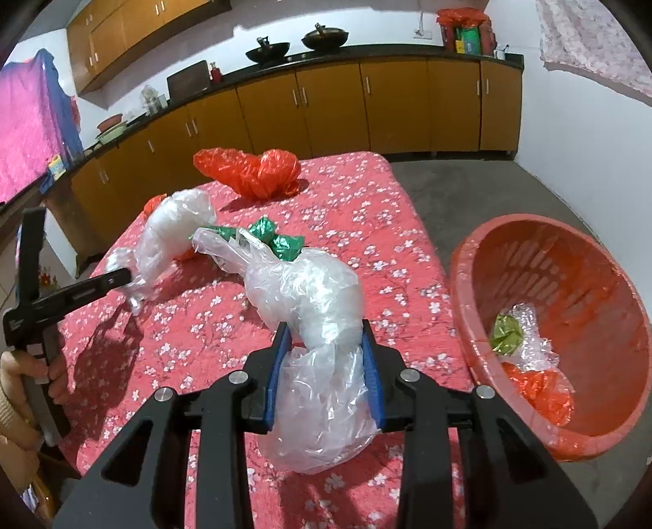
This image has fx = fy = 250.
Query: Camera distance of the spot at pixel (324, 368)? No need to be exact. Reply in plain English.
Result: It's about 93 millimetres away.
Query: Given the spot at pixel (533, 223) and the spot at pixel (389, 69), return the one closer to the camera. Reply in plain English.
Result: It's the spot at pixel (533, 223).
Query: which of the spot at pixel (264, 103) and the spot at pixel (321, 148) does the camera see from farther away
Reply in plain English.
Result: The spot at pixel (321, 148) sits farther back.
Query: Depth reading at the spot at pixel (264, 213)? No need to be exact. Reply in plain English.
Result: It's 330 millimetres away.
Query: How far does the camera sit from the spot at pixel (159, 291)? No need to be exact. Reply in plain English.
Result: Estimated at 253 millimetres.
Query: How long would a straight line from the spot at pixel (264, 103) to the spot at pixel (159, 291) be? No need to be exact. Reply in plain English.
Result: Around 1475 millimetres, point to point.
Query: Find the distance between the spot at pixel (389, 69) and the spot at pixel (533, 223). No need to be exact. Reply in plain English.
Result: Straight line: 1426 millimetres.
